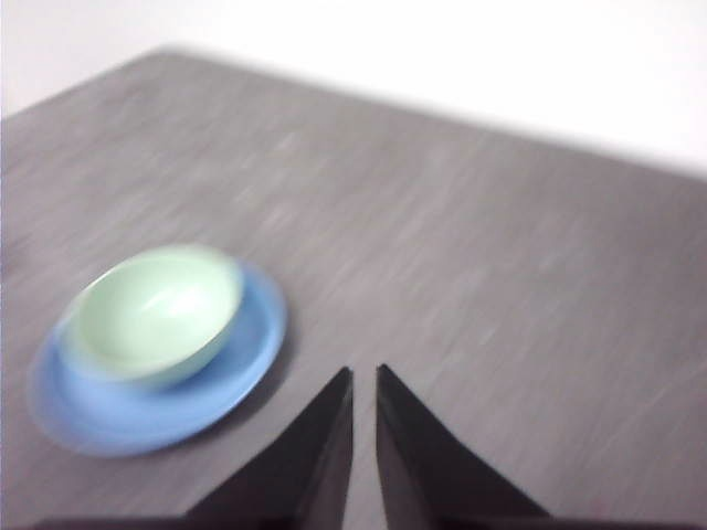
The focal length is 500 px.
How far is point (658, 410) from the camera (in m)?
0.421
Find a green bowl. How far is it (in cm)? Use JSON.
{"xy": [148, 325], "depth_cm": 46.0}
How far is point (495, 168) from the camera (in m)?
0.690
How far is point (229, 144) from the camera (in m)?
0.729
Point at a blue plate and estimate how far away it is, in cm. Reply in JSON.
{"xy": [96, 419], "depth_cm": 39.8}
